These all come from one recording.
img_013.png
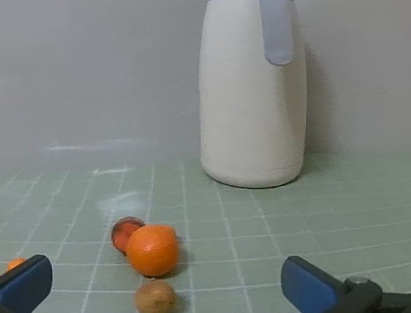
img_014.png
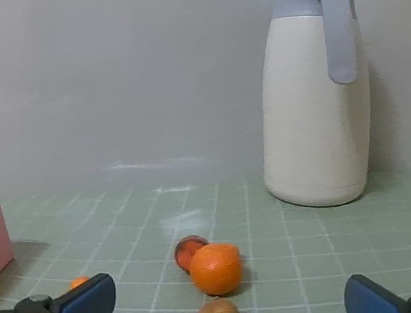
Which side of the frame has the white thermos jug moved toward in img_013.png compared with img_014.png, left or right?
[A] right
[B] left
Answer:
B
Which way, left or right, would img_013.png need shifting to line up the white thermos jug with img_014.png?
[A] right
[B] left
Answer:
A
